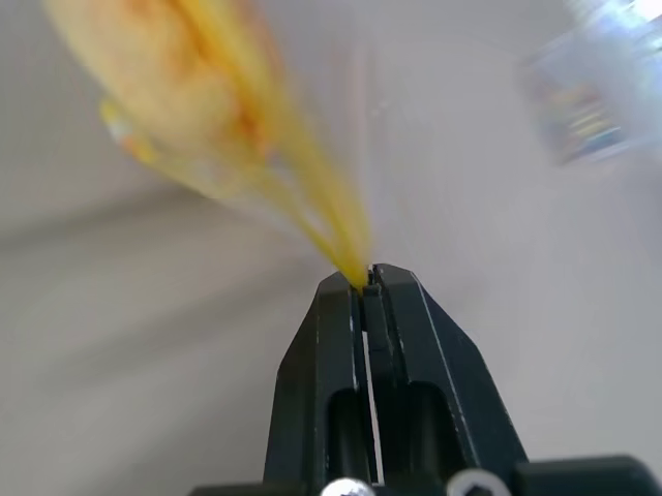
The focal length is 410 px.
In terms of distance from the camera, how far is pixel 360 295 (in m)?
0.084

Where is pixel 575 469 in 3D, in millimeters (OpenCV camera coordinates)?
(30, 27, 48)

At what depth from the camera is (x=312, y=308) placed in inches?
3.15

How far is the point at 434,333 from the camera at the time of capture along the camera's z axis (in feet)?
0.227

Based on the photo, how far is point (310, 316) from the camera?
0.258ft

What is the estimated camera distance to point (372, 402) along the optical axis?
2.65 inches

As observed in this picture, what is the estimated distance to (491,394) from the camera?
6.2 centimetres

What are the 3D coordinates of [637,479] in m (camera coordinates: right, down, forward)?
(0.038, 0.029, 0.049)

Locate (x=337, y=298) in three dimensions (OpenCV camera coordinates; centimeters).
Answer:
(0.2, 1.0, 8.1)

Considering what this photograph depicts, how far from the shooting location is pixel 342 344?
0.069m

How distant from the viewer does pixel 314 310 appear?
7.9 cm

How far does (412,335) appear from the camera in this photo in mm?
69
